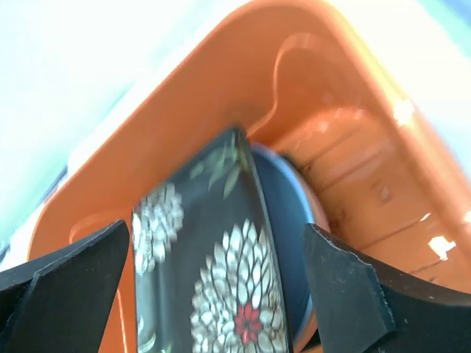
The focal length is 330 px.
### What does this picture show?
It shows a gripper's view into an orange container holding a black floral item and a curved blue item.

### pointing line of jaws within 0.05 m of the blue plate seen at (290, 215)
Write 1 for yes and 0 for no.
0

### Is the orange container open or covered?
Open at the top

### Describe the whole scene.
An orange container holds a flat black item with a flower pattern and a blue item with a curved edge. Two dark gripper fingers reach in from the bottom corners. The background around the container is pale and blurry.

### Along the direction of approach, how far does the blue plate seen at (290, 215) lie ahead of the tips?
Around 0.063 m.

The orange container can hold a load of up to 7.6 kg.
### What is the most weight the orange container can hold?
The orange container can hold up to 7.6 kg.

